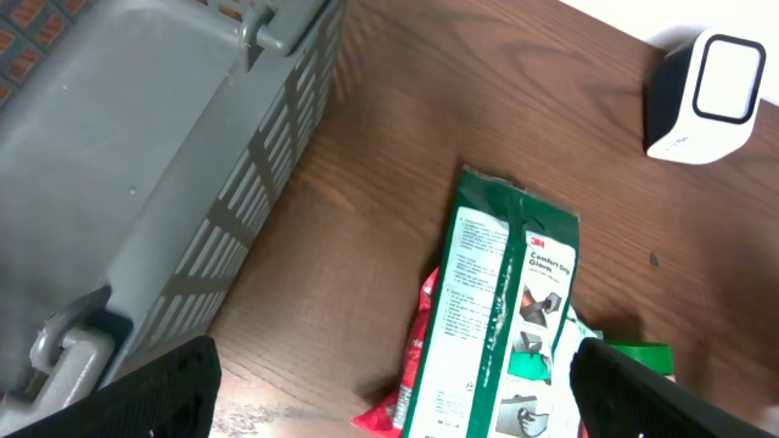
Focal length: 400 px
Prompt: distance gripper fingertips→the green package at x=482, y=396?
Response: Roughly 274 mm

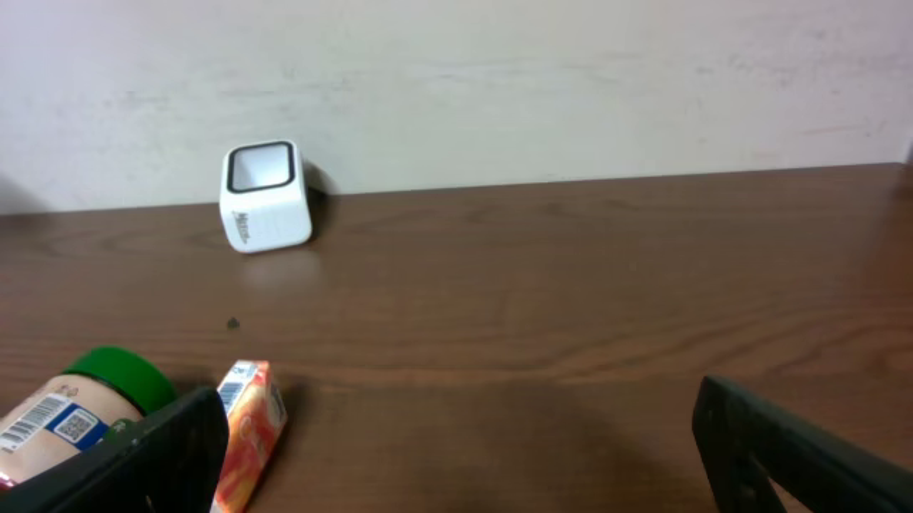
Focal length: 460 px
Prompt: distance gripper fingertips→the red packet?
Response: Roughly 201 mm

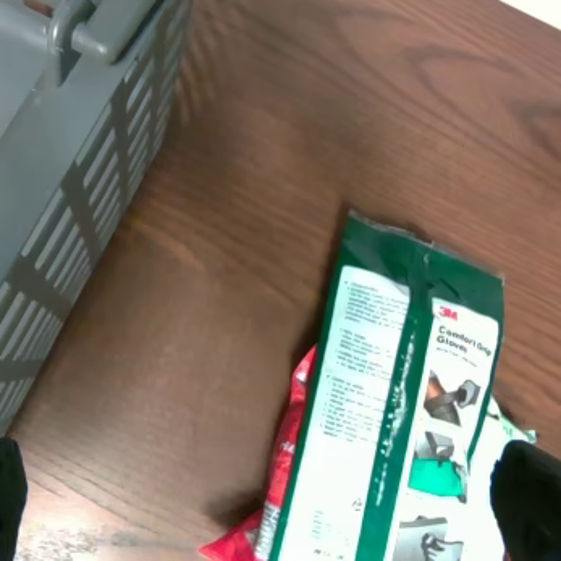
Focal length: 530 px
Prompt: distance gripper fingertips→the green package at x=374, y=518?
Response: Roughly 272 mm

